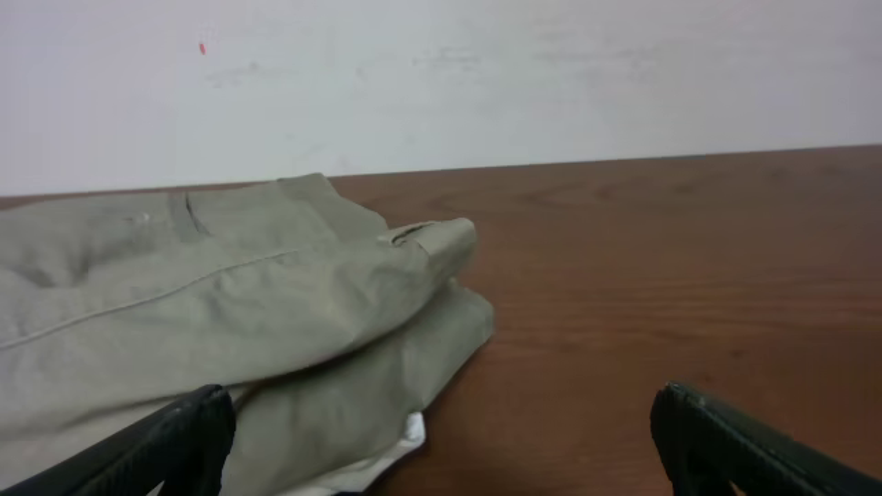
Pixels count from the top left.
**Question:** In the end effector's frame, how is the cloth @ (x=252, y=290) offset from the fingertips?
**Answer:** 77 mm left / 23 mm down / 84 mm forward

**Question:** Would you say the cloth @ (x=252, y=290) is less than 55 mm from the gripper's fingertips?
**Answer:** nope

